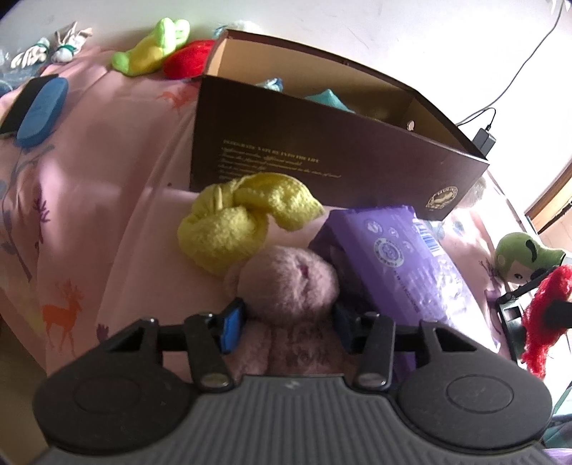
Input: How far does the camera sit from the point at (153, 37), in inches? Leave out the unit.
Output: 12.3
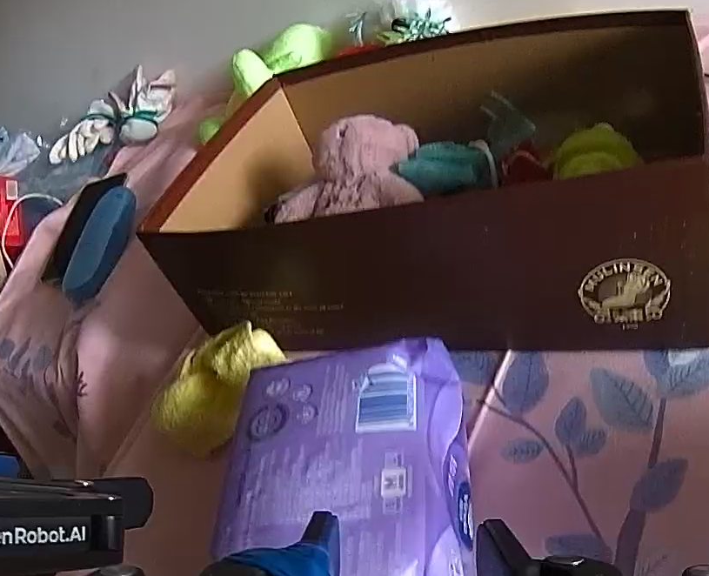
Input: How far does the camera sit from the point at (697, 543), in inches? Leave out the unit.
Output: 8.7
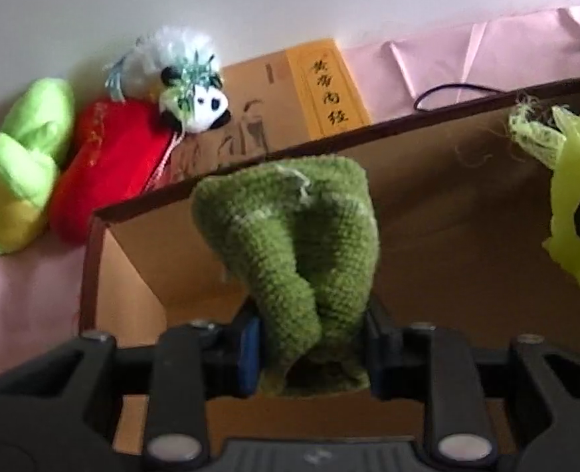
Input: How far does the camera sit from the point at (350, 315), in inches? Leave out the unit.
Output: 4.9
